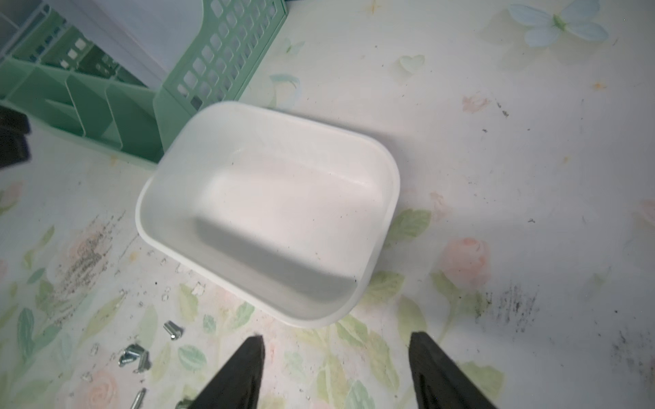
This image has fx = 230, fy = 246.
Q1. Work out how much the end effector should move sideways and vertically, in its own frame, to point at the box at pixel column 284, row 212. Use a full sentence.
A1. In gripper coordinates, pointing the fingers straight at the box at pixel column 284, row 212 calls for a shift of 56 millimetres to the left and 38 millimetres down.

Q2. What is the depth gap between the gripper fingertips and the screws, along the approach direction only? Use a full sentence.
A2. The forward offset of the screws from the gripper's fingertips along the approach axis is 92 millimetres.

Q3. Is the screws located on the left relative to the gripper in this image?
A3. yes

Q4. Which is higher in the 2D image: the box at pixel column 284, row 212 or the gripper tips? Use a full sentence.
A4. In the 2D image, the box at pixel column 284, row 212 appears higher than the gripper tips.

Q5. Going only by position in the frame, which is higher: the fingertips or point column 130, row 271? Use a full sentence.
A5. In the frame, point column 130, row 271 appears higher than the fingertips.

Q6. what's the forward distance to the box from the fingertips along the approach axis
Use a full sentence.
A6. The forward distance from the fingertips along the approach axis to the box is 185 millimetres.

